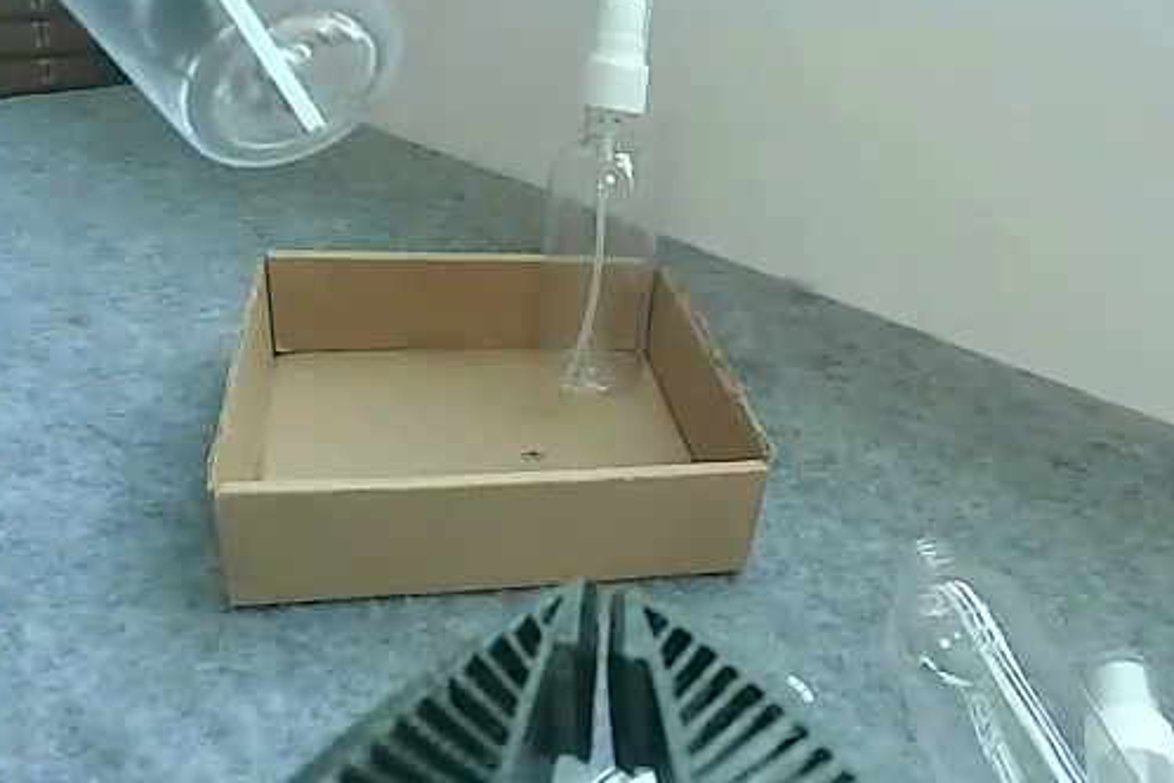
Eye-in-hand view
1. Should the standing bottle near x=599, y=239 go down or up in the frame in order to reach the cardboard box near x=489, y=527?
Down
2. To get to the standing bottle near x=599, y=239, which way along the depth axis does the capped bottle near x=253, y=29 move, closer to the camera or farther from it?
Farther
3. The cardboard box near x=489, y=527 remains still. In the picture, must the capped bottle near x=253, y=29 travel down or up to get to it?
Down
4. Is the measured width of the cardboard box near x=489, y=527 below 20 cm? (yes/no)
Yes
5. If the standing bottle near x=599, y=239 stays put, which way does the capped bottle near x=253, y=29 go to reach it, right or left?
Right
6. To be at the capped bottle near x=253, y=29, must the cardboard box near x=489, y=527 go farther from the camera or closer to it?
Closer
